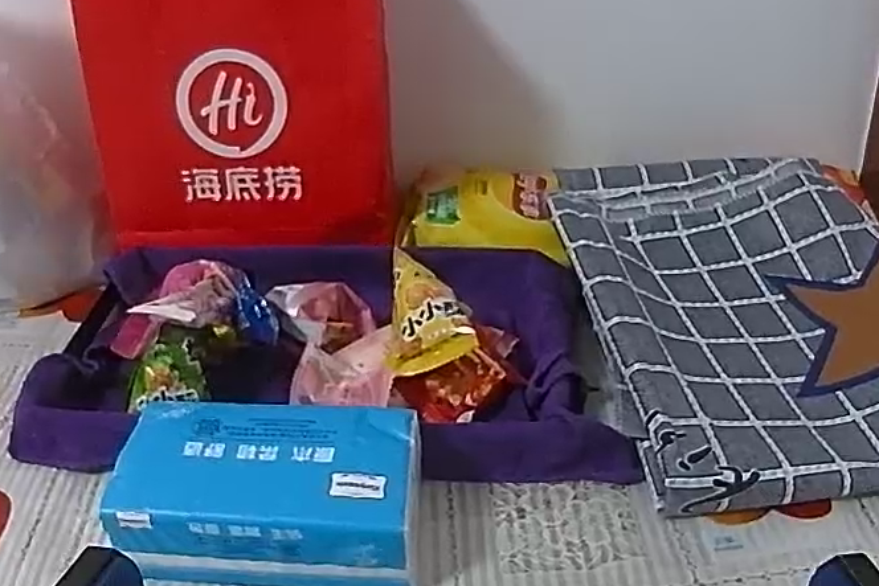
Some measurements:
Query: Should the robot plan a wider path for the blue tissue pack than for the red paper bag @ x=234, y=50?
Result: No
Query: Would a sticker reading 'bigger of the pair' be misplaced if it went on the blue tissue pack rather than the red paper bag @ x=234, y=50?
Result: Yes
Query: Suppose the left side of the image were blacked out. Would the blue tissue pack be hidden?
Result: Yes
